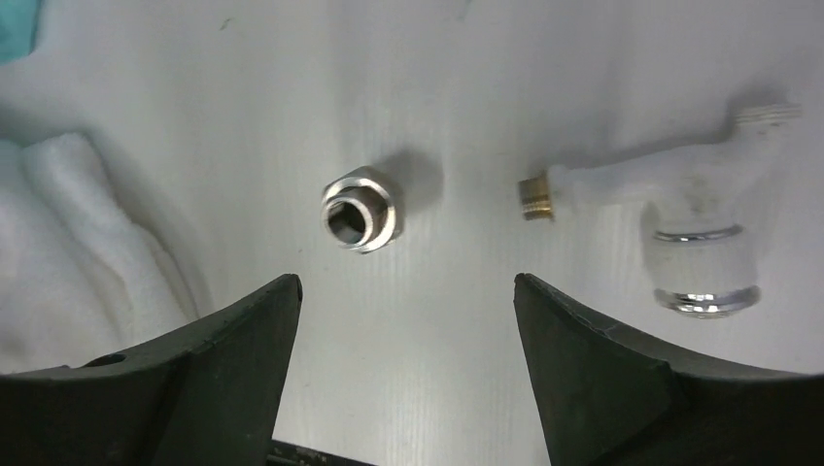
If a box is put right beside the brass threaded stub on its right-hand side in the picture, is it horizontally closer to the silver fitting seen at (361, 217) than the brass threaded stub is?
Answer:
no
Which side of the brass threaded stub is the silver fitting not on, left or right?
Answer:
right
